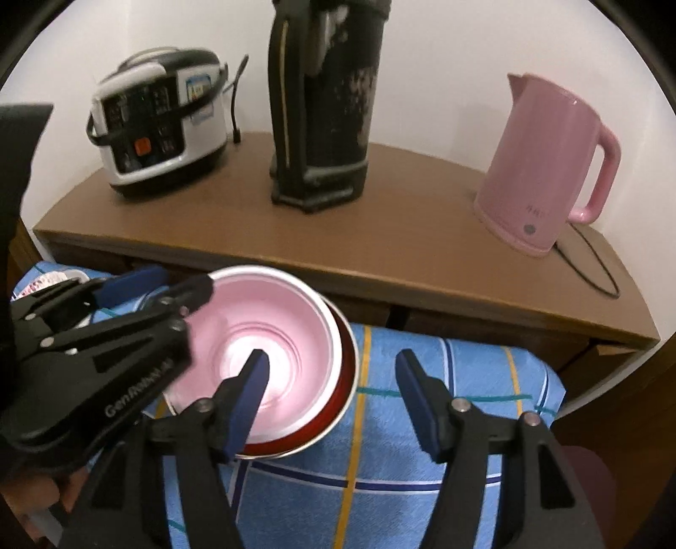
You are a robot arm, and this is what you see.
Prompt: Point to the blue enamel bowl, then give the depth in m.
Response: not in the image

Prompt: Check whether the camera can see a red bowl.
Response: yes

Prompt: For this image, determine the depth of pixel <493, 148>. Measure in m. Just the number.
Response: 0.419

